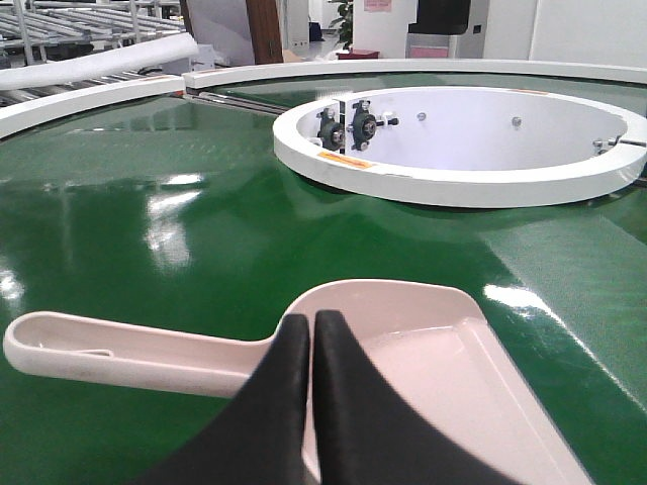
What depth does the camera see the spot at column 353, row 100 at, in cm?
Depth: 102.8 centimeters.

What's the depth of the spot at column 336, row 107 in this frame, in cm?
About 98.5 centimeters from the camera.

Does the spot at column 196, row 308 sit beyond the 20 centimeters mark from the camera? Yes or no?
yes

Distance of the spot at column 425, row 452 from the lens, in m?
The spot at column 425, row 452 sits about 0.064 meters away.

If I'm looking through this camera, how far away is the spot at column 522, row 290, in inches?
16.8 inches or so.

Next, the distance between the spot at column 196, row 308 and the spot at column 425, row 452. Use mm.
About 369 millimeters, straight-line.

